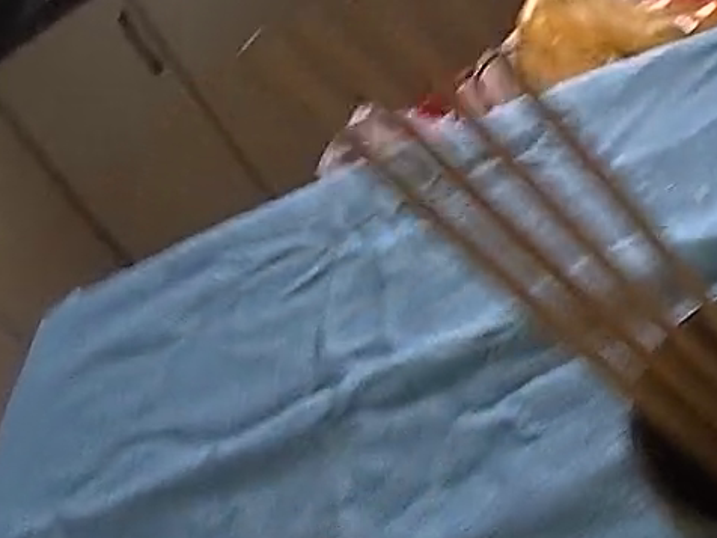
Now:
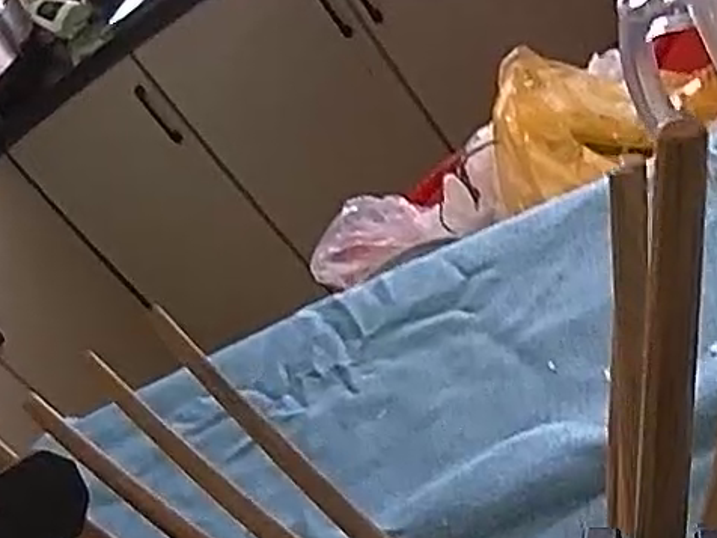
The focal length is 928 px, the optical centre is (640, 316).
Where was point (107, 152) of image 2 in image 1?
[81, 83]
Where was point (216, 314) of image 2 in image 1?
hidden
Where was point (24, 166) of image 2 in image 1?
out of view
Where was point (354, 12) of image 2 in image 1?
out of view
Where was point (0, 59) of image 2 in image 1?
out of view
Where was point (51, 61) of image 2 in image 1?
out of view
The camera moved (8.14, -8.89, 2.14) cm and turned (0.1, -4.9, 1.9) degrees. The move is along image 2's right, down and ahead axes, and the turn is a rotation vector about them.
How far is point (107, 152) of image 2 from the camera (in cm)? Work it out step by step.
In image 1: (81, 83)
Lens distortion: too large to triangulate
Depth ≈ 143.7 cm
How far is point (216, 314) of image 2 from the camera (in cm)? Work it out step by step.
In image 1: hidden, so can't triangulate
Depth ≈ 172.6 cm
